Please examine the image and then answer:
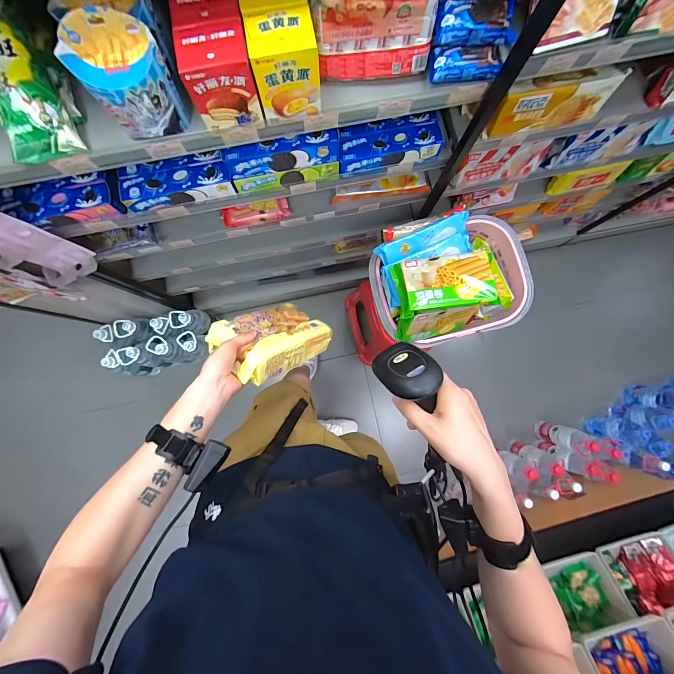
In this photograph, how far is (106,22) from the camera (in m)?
0.379

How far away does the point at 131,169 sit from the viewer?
61.1 cm

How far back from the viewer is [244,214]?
0.768m

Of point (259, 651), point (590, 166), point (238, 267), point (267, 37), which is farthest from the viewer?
point (238, 267)

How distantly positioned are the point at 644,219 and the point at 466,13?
1.589 m

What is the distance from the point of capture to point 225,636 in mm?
203

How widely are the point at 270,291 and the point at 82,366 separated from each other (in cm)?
131.4

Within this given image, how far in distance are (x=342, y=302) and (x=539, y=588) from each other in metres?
1.240

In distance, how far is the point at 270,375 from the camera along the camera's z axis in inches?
22.24

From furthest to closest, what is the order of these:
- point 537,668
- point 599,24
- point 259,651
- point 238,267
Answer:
point 238,267
point 599,24
point 537,668
point 259,651

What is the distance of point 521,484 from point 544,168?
47.95 inches

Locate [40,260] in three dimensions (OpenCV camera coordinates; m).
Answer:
(-0.634, -0.164, 0.672)

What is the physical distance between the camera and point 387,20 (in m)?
0.424

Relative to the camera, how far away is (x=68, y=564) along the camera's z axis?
323mm

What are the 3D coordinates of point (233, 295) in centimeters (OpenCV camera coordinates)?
(-48.9, -19.3, 147.8)

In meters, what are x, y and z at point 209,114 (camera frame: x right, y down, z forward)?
(-0.183, -0.319, 0.452)

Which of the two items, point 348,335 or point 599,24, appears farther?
point 348,335

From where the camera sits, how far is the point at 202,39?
0.392 m

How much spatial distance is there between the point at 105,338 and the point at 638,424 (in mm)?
2250

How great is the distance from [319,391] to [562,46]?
1331 mm

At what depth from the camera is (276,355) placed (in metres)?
0.557

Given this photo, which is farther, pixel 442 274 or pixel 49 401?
pixel 49 401

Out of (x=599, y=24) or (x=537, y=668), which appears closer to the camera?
(x=537, y=668)
